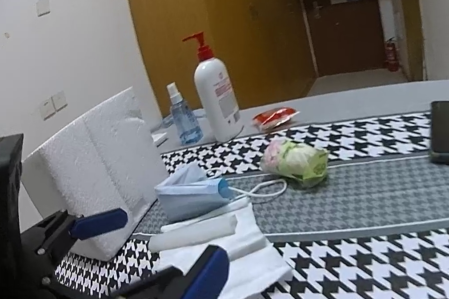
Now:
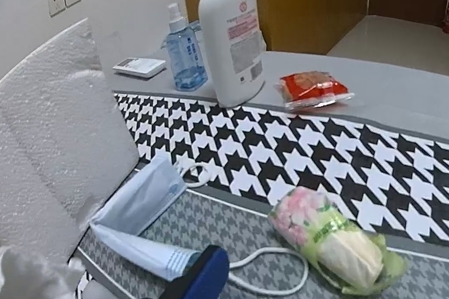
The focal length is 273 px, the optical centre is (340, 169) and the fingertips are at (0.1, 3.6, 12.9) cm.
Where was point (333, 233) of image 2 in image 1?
[291, 149]
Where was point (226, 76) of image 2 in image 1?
[218, 122]
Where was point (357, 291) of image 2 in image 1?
[310, 175]
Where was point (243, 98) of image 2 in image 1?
[232, 135]
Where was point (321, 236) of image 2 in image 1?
[286, 153]
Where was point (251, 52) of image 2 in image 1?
[231, 104]
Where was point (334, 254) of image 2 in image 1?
[294, 158]
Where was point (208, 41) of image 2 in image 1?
[204, 99]
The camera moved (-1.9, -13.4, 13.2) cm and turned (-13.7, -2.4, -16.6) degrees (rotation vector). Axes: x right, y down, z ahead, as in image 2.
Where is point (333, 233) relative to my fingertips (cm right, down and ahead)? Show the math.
In image 1: (291, 149)
Lens distortion: small
With the camera's turn undone = (291, 149) rotated by (13.7, 2.4, 16.6) degrees = (318, 70)
Parallax in y = 70 - 233 = -163 px
Pixels from centre = 70 - 169 = -99 px
Depth = (focal length · move down - pixels from centre · move ahead) / parallax = (273 · (-13.4) - (-99) · 13.2) / (-163) = (-3658.2 - (-1306.8)) / (-163) = -2351.4 / (-163) = 14.4 cm
Right of the camera = (x - centre x) · depth / focal length = (333 - 340) · 14.4 / 273 = -0.4 cm
Down from the camera = (y - centre y) · depth / focal length = (233 - 169) · 14.4 / 273 = 3.4 cm
From the fingertips = (right, down, depth) - fingertips = (-0.4, 3.4, 14.4) - (0.1, 3.6, 12.9) = (-0.5, -0.2, 1.5) cm
Between the fingers? maybe
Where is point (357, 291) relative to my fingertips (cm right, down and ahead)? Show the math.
In image 1: (310, 175)
Lens distortion: noticeable, but triangulation still works here
With the camera's turn undone = (310, 175) rotated by (13.7, 2.4, 16.6) degrees = (330, 102)
Parallax in y = 102 - 291 = -189 px
Pixels from centre = 102 - 169 = -67 px
Depth = (focal length · move down - pixels from centre · move ahead) / parallax = (273 · (-13.4) - (-67) · 13.2) / (-189) = (-3658.2 - (-884.4)) / (-189) = -2773.8 / (-189) = 14.7 cm
Right of the camera ≈ 1.0 cm
Down from the camera ≈ 7.1 cm
From the fingertips = (right, down, depth) - fingertips = (1.0, 7.1, 14.7) - (0.1, 3.6, 12.9) = (0.9, 3.5, 1.8) cm
Between the fingers? no
